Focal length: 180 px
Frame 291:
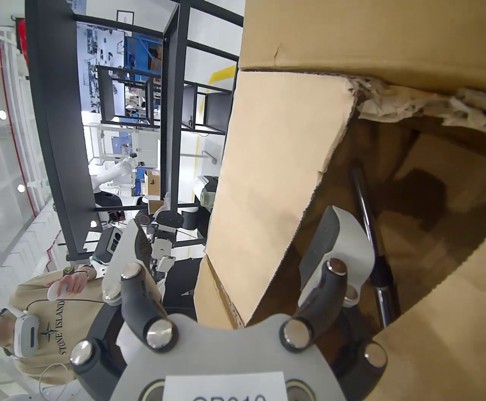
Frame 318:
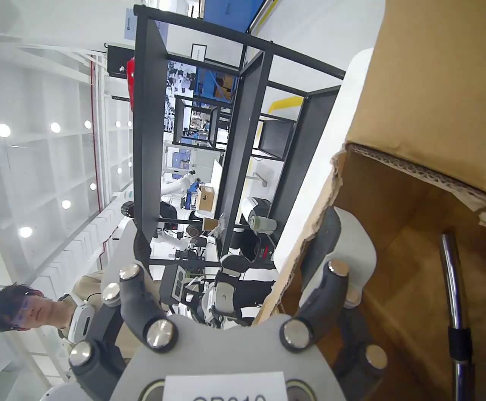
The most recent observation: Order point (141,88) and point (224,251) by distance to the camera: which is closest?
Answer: Point (141,88)
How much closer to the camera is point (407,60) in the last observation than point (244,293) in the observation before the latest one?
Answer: 8.0 cm
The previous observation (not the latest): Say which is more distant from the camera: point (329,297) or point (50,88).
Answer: Point (50,88)
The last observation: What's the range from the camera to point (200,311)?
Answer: 36.4 cm
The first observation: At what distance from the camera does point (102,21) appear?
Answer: 57.4 cm
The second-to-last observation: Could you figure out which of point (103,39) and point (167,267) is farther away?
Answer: Point (103,39)
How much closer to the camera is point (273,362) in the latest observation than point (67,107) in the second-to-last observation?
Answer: 49.1 cm
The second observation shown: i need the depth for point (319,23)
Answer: 137.8 cm
